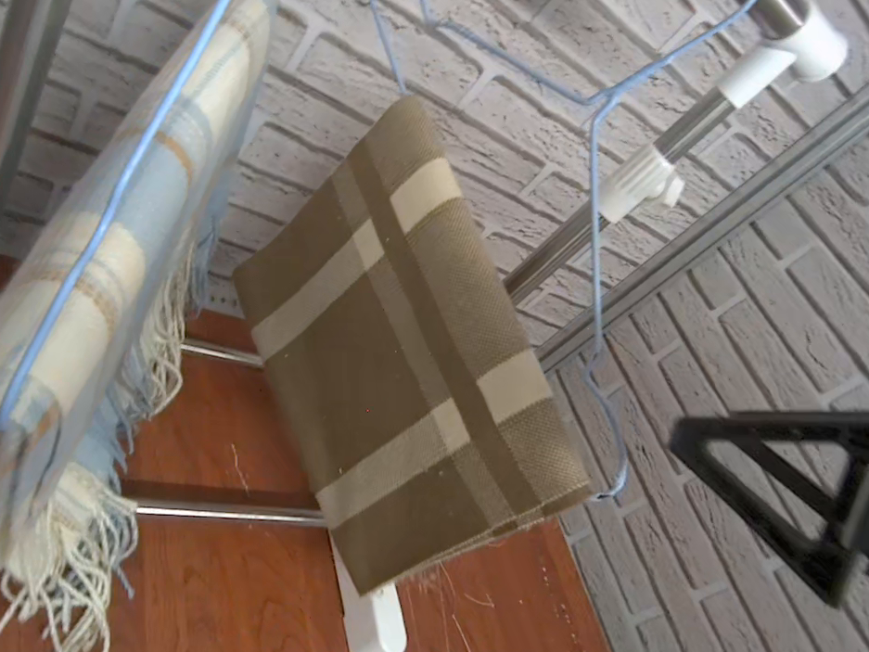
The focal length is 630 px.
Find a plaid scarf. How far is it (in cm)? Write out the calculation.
Position in the image: (404, 378)
Edge pixels: (323, 184), (476, 545)
Apparent size = √((476 - 323)² + (545 - 184)²) = 392 px
Real size ≈ 27.9 cm
Distance = focal length · real size / apparent size = 630 · 27.9 / 392 = 44.8 cm
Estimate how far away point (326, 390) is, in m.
0.503
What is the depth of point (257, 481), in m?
0.591
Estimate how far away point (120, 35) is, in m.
0.492
